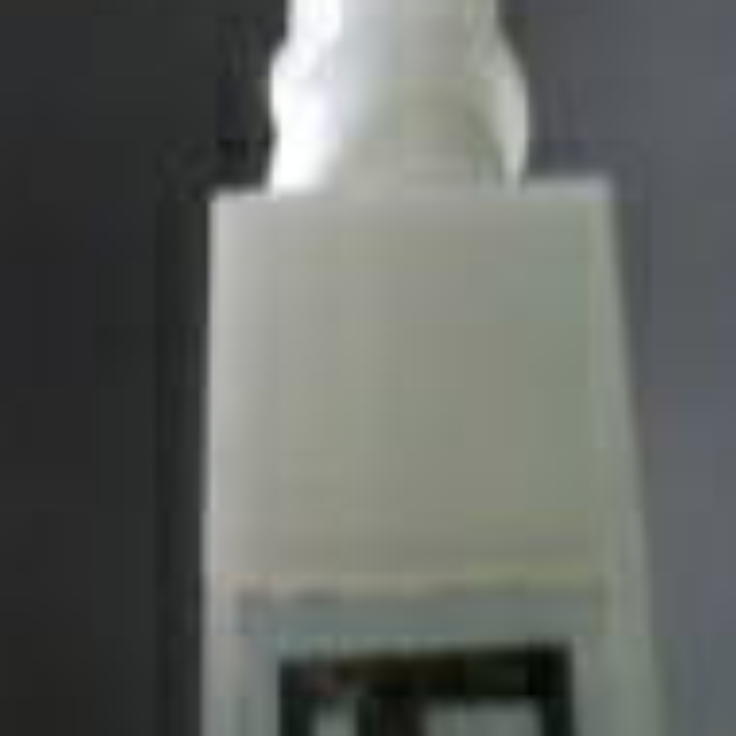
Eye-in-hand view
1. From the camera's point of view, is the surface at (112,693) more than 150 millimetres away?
yes
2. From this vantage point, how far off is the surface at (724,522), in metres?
~0.328 metres
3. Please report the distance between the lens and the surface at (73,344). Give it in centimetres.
~26.9 centimetres
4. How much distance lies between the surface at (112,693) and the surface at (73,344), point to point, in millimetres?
~89 millimetres
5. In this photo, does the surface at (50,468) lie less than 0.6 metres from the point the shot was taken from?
yes
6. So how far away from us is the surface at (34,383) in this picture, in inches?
~10.8 inches
